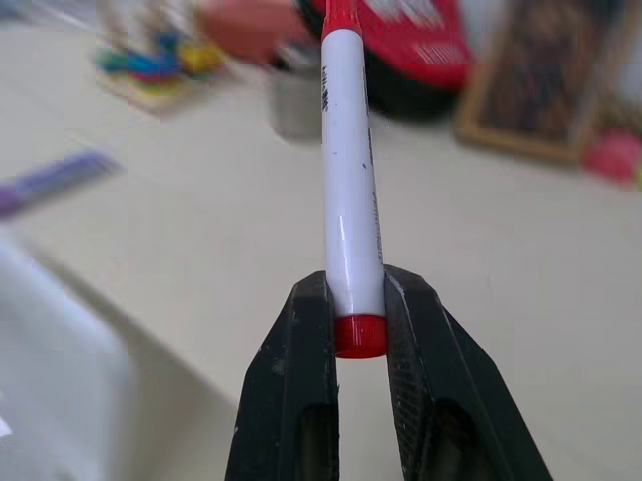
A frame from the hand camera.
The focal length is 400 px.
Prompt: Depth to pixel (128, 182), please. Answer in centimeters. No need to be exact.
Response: 36

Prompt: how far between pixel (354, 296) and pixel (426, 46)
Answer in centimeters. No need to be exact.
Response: 42

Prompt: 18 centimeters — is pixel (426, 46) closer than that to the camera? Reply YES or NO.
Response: NO

